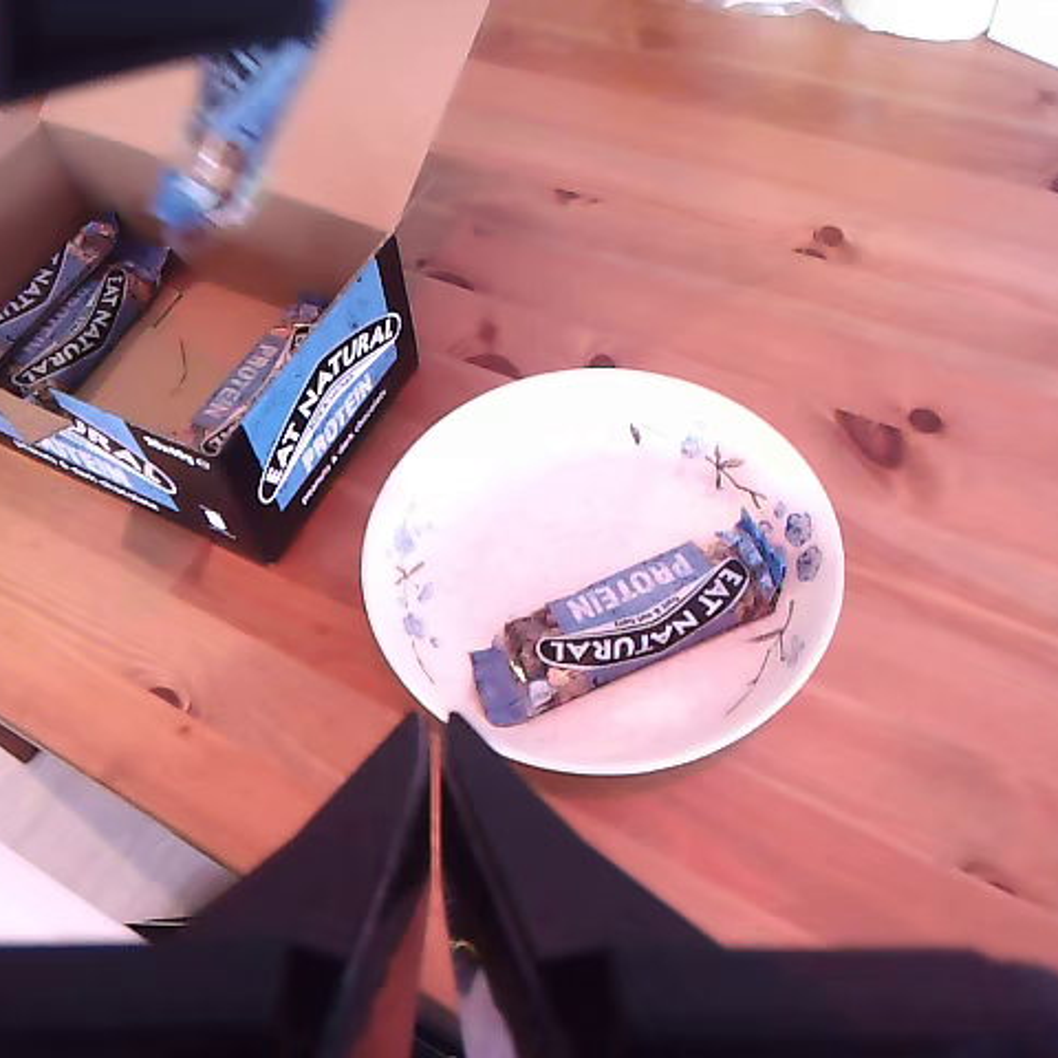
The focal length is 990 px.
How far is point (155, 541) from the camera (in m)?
0.49
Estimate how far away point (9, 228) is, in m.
0.56
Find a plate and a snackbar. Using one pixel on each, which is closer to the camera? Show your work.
Plate: at (563, 479), depth ≈ 46.2 cm
Snackbar: at (691, 594), depth ≈ 39.9 cm
Comparison: 39.9 < 46.2
Answer: snackbar
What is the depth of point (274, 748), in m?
0.42
